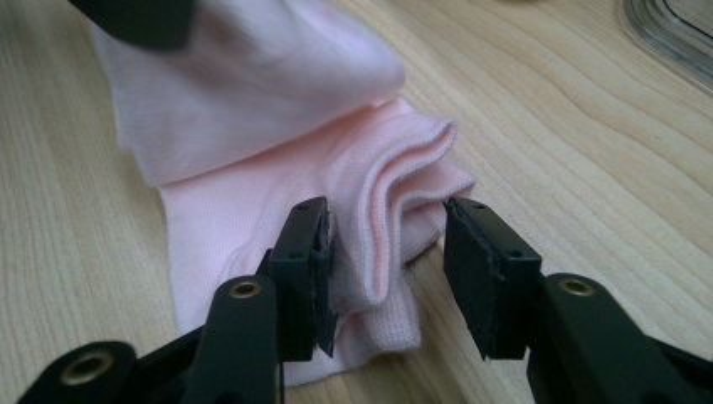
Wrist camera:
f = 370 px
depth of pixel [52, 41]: 16 cm.
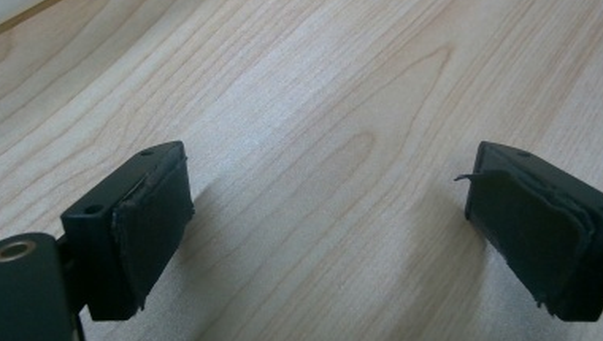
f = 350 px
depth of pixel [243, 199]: 10 cm.
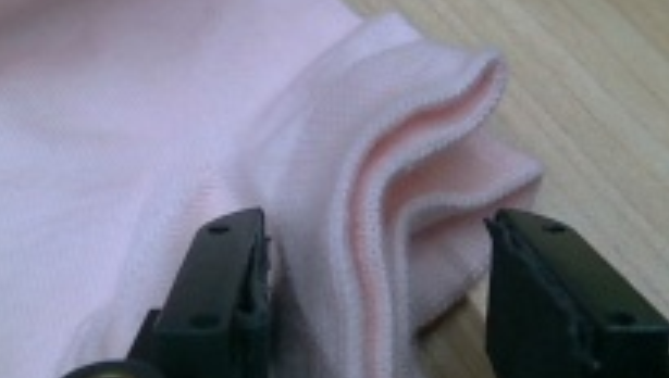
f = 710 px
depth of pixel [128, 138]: 11 cm.
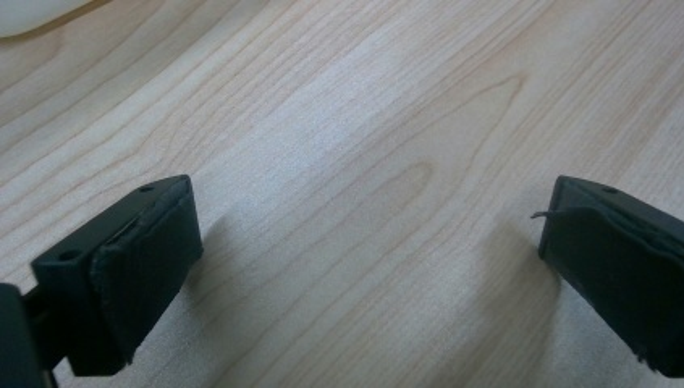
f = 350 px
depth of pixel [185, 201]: 8 cm.
